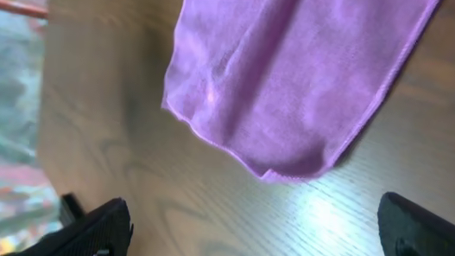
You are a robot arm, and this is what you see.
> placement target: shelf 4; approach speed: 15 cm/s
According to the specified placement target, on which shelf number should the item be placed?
Shelf 4.
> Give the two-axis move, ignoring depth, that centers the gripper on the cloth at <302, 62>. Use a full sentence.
Depth aside, aligning with the cloth at <302, 62> needs a move of 43mm to the right and 15mm up.
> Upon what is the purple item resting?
The purple item is resting on a wooden surface.
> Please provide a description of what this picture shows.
A wrinkled purple cloth lies on a brown wooden surface, with black gripper tips at the lower corners and a blurred, multicoloured area at the left edge.
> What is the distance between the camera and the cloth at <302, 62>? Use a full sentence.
Along the camera's viewing axis, the cloth at <302, 62> is 227mm out.
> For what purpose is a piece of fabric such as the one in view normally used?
Wiping or cleaning surfaces.
